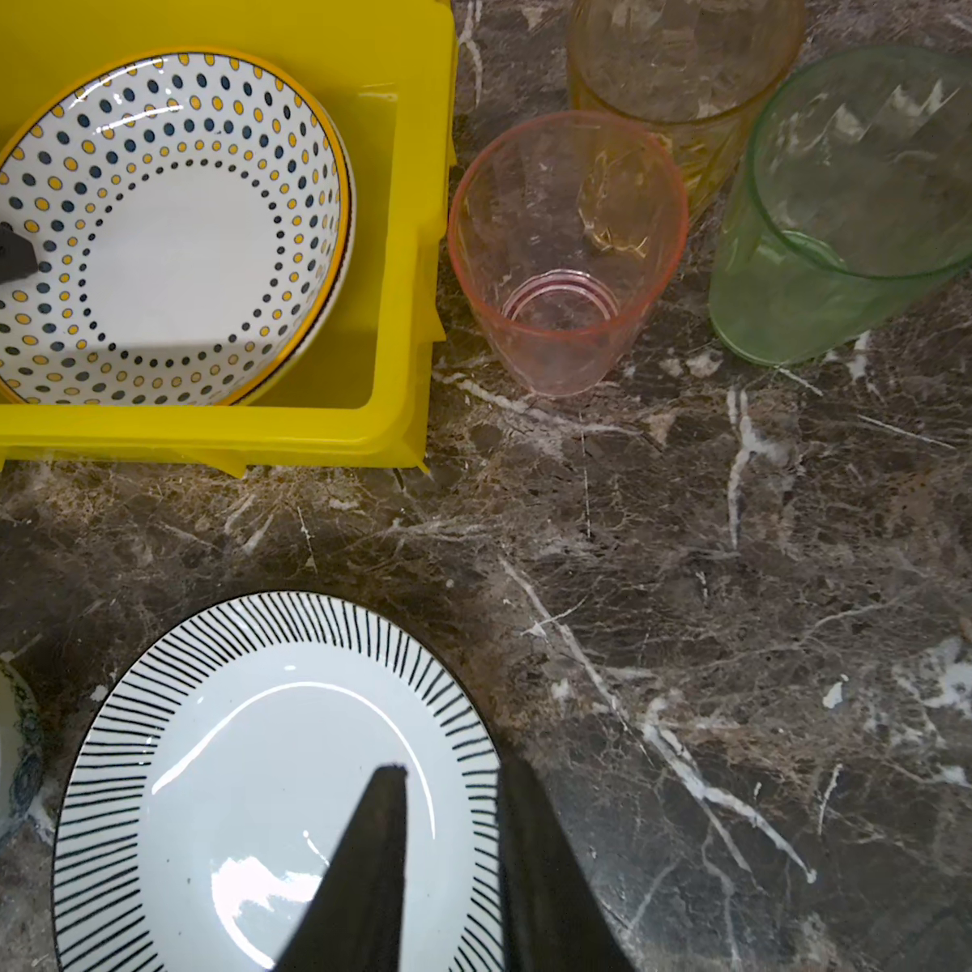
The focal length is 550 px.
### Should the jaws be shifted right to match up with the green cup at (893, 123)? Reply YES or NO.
YES

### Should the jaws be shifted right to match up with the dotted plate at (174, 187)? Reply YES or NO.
NO

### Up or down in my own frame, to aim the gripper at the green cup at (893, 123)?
up

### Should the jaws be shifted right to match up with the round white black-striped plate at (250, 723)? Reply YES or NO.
NO

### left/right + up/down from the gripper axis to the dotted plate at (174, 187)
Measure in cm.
15.2 centimeters left, then 8.8 centimeters up

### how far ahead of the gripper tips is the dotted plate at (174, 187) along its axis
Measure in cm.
28.3 centimeters

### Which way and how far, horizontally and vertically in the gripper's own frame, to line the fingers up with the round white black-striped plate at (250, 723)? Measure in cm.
9.0 centimeters left, then 11.7 centimeters down

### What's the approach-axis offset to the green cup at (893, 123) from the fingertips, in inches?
6.7 inches

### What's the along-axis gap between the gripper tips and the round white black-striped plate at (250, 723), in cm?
11.5 centimeters

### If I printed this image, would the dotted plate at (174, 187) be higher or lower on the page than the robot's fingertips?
higher

